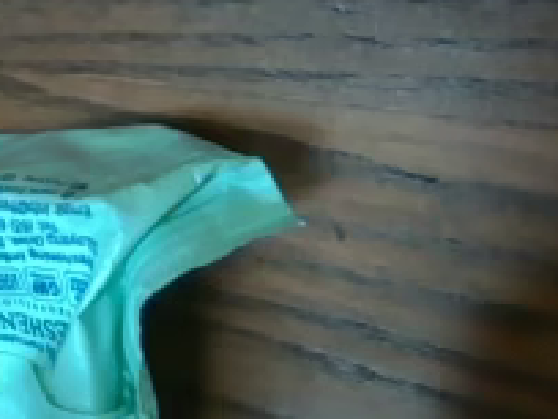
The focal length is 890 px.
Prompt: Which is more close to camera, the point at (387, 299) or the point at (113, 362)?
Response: The point at (113, 362)

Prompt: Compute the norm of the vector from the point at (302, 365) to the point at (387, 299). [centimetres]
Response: 1.4 centimetres

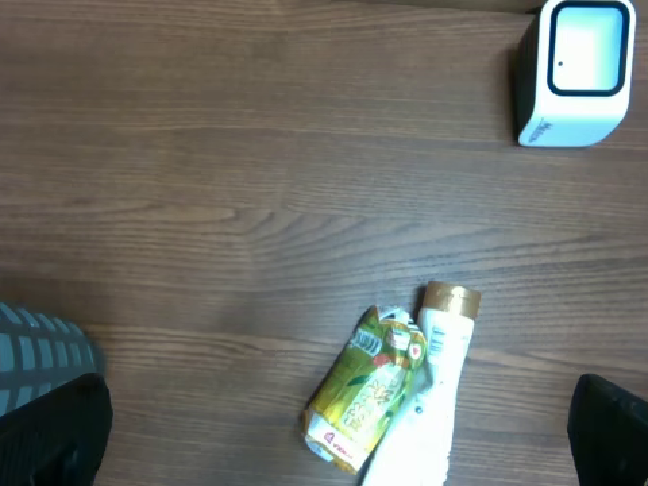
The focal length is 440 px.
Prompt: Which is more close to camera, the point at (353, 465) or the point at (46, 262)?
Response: The point at (353, 465)

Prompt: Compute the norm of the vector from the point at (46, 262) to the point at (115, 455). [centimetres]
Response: 19.6 centimetres

